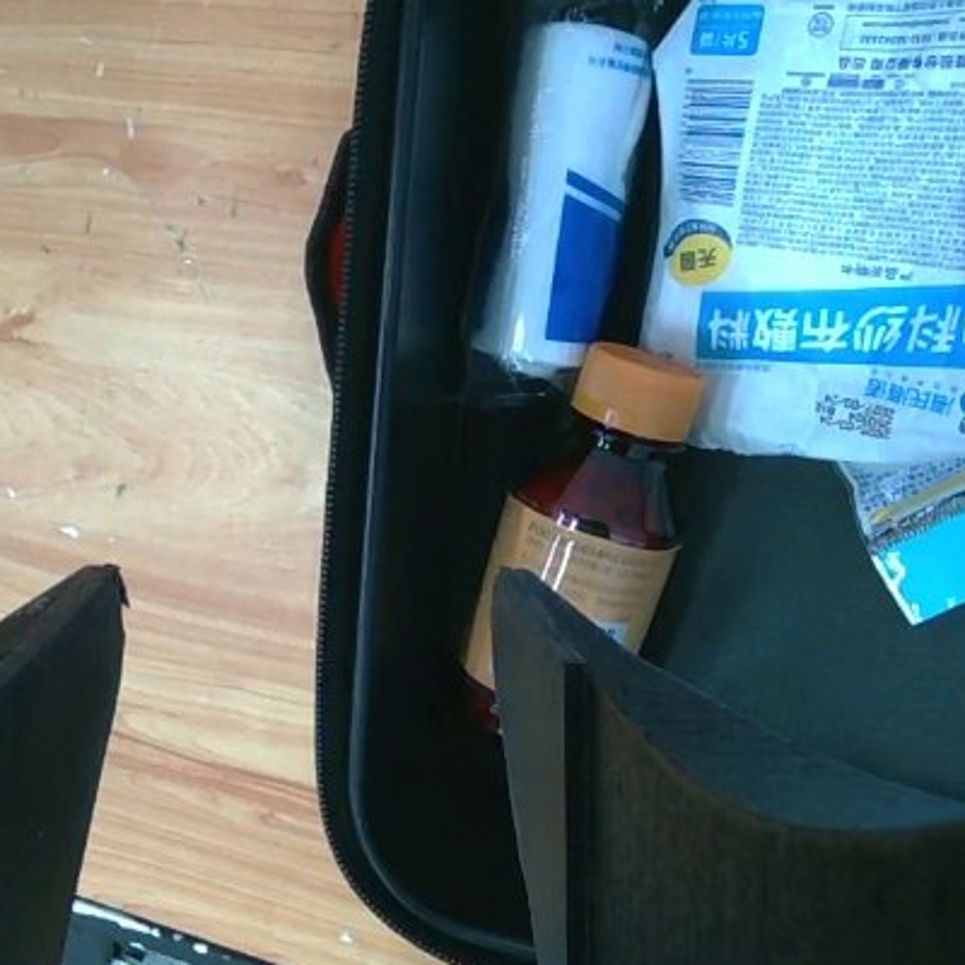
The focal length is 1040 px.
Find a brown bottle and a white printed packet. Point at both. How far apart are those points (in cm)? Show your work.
Brown bottle: pixel (585, 529), depth ≈ 24.3 cm
White printed packet: pixel (891, 95), depth ≈ 21.4 cm
Offset across the image ≈ 10.9 cm
Depth offset = 24.3 - 21.4 = 2.9 cm
Straight-line distance = √(offset across the image² + depth offset²) = √(10.9² + 2.9²) = 11.3 cm
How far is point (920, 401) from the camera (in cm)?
21.7
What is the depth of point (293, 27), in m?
0.302
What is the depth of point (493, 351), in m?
0.257
